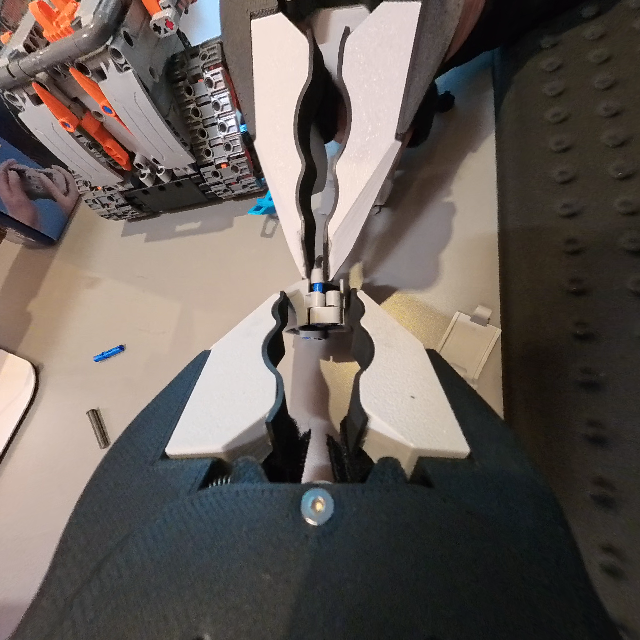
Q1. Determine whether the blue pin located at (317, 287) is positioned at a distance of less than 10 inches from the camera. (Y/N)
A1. Y.

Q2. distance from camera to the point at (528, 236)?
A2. Maybe 144 millimetres.

